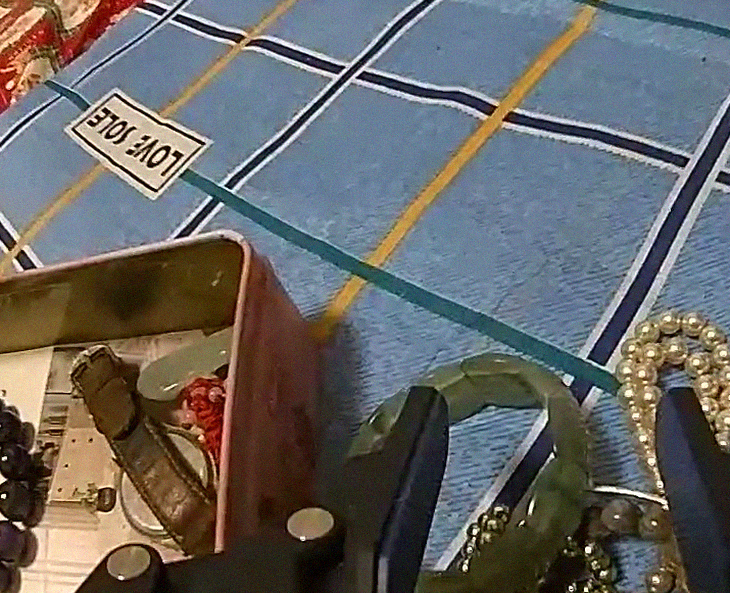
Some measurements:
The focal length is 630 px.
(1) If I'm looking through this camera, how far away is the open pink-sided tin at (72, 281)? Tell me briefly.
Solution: It's roughly 18.4 cm from the lens.
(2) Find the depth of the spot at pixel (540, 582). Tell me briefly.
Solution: Depth: 12.4 cm.
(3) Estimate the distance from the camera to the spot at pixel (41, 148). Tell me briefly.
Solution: Roughly 29.9 cm from the viewpoint.
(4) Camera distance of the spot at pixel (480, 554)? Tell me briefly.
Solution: 12.5 cm or so.
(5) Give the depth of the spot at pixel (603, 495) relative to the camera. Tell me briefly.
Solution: I'd say 13.3 cm.
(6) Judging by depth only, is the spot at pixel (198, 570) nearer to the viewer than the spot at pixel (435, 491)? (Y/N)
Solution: Y.
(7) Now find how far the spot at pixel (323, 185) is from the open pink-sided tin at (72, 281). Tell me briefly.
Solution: They're about 9.8 cm apart.
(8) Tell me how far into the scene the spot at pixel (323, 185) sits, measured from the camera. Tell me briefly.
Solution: Its depth is about 22.9 cm.
